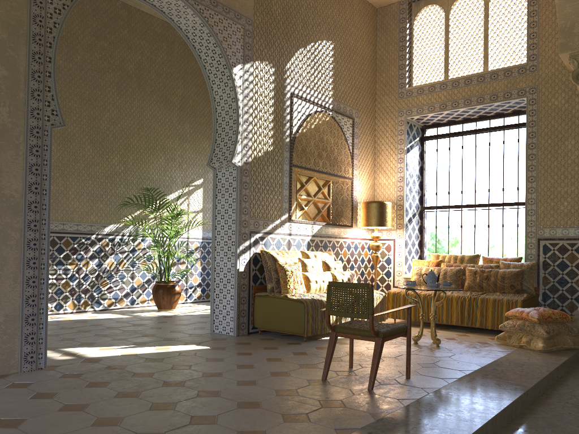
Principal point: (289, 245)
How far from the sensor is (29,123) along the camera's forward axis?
626 cm

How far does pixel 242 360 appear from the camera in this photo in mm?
7131

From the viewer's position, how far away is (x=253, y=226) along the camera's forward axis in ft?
31.0

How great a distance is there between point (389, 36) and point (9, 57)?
9561mm

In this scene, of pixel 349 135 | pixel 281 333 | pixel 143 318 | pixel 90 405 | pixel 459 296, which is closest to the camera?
pixel 90 405

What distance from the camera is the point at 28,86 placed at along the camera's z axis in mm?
6252

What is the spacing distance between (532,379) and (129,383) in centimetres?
495

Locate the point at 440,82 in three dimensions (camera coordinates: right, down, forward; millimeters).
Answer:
(3608, -3886, 11989)

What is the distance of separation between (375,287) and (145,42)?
8.96m

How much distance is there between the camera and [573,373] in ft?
24.5

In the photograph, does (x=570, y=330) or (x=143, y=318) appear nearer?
(x=570, y=330)

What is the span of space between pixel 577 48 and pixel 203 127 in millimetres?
9879

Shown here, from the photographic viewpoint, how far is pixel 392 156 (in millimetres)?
12751

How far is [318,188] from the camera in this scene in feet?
38.1

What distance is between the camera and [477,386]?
5.94 m

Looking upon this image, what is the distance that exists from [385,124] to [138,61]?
678 centimetres

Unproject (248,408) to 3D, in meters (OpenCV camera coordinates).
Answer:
(-0.40, 1.61, 4.92)

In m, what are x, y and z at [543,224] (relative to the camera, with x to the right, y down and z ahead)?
(5.33, -0.44, 10.49)

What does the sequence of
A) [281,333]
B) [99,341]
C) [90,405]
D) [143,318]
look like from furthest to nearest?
[143,318] > [281,333] > [99,341] > [90,405]

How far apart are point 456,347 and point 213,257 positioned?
461 centimetres

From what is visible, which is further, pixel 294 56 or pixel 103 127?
pixel 103 127

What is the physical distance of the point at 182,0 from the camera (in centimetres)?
813

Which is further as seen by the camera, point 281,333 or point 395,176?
point 395,176
